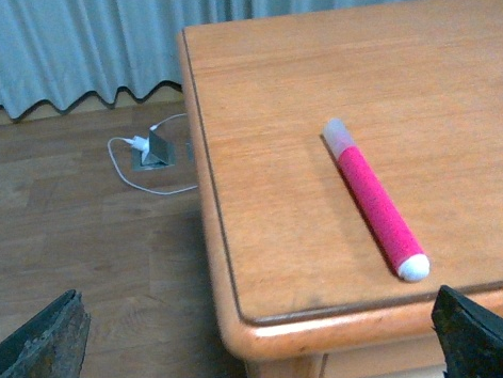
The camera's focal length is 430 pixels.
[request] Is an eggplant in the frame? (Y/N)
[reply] N
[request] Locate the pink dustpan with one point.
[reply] can't see any pink dustpan
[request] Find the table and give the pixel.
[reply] 298,57
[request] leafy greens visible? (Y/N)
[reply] N
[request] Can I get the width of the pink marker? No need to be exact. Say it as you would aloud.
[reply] two centimetres
